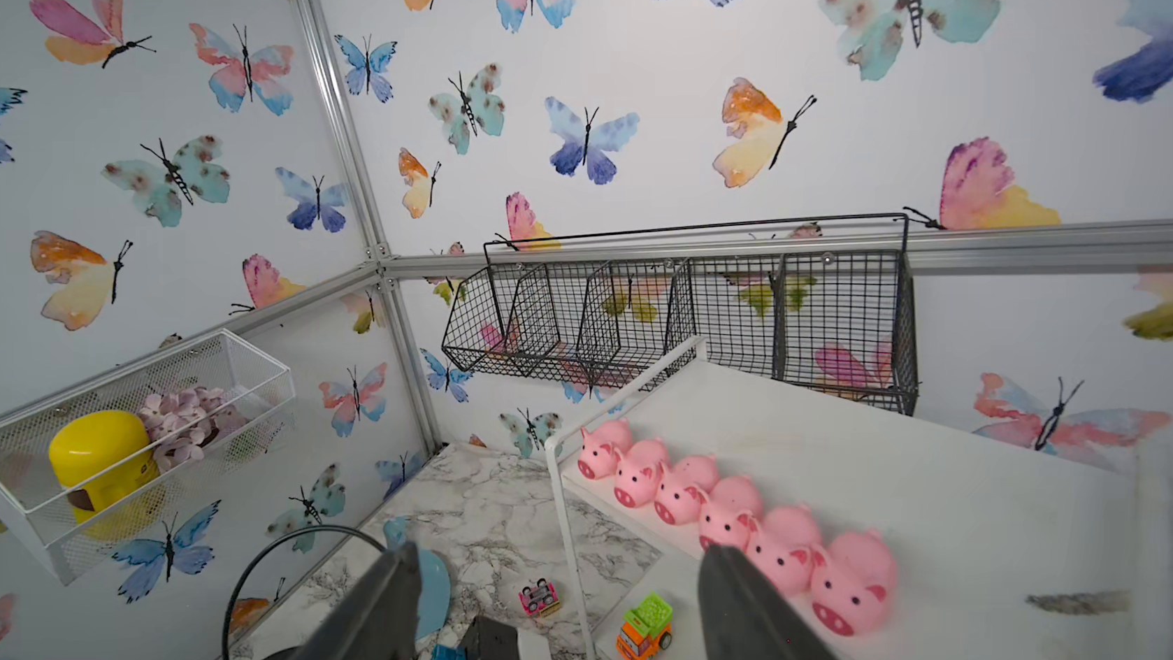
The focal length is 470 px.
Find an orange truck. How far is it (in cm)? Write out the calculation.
Pixel: (643, 635)
Edge pixels: (622, 655), (670, 606)
Size in pixels = √((670 - 622)² + (655 - 606)²) = 69 px
Physical size ≈ 5.5 cm
Depth = focal length · physical size / size in pixels = 470 · 5.5 / 69 = 37.5 cm
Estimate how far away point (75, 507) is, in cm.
46.5
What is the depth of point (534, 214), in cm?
73.3
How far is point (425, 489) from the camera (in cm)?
90.2
